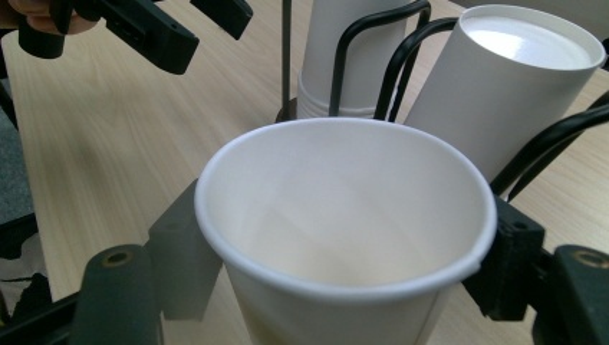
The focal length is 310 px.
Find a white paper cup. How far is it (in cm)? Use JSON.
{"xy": [345, 204], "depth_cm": 9.9}
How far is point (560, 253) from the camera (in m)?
0.062
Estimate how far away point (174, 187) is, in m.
0.242
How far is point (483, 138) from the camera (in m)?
0.132
